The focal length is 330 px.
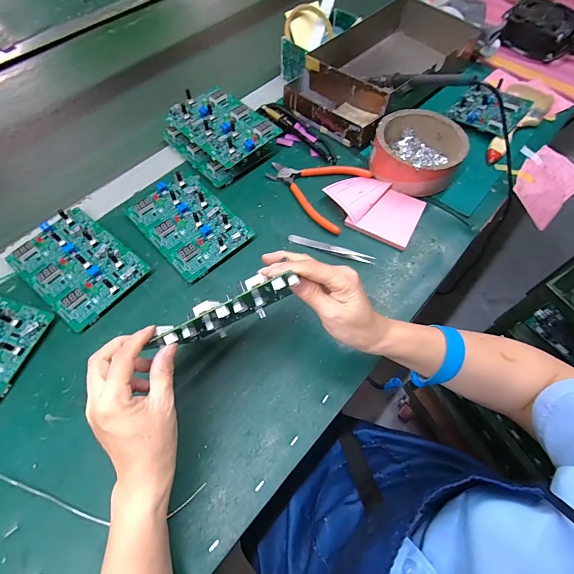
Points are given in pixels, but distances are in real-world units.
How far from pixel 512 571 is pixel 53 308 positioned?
0.45 metres

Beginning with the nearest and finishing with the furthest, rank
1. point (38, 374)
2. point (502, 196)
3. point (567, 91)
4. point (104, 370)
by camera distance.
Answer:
1. point (104, 370)
2. point (38, 374)
3. point (502, 196)
4. point (567, 91)

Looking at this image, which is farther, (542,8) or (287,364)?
(542,8)

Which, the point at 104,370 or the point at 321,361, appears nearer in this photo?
the point at 104,370

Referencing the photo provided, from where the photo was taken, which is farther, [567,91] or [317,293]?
[567,91]

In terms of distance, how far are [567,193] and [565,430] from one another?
0.42m

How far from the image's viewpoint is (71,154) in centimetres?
53.3

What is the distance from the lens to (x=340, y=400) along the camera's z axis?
1.132 feet

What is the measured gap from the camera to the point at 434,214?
46.1cm

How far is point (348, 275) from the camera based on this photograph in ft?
0.91

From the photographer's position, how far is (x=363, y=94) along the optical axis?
1.619ft

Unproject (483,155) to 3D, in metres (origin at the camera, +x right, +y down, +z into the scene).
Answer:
(0.301, -0.201, 0.511)

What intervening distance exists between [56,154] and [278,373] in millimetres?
496

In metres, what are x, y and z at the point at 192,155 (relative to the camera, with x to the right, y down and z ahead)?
(-0.140, -0.195, 0.496)

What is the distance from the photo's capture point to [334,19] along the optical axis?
23.42 inches

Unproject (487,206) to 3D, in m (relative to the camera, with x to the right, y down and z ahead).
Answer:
(0.282, -0.113, 0.469)

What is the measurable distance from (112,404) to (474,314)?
1.33m

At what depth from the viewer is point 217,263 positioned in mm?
418

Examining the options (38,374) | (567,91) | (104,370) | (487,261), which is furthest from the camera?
(487,261)

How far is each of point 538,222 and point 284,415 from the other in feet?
1.53

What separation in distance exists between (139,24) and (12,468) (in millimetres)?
835

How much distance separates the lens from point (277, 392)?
35.1 cm

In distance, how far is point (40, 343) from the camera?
14.33 inches
